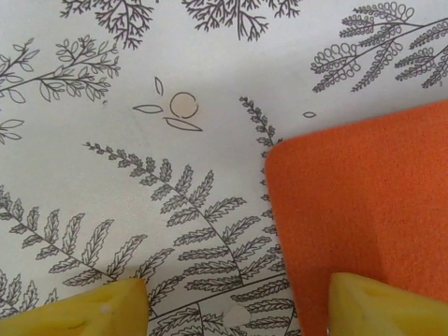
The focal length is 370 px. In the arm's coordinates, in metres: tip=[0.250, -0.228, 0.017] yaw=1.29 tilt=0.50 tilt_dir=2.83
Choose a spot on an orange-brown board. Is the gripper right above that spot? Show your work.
Orange-brown board: pixel (407, 199)
Where the gripper would land: (237, 289)
Gap right in the picture ~ 0.044 m
Gap up in the picture ~ 0.023 m
Picture right, in the arm's axes = (cos(yaw), sin(yaw)) = (cos(1.29), sin(1.29)) = (0.277, 0.961)
Picture up, in the arm's axes = (-sin(yaw), cos(yaw)) = (-0.961, 0.277)
Move = gap right * picture right + gap up * picture up = 0.044 * (0.277, 0.961) + 0.023 * (-0.961, 0.277) = (-0.010, 0.049) m
Goal = tip + move = (0.250, -0.228) + (-0.010, 0.049) = (0.240, -0.179) m
Distance to move = sqrt((-0.010)**2 + 0.049**2) = 0.050 m
Lined up (within 0.02 m)? 0.050 >= 0.02, so no
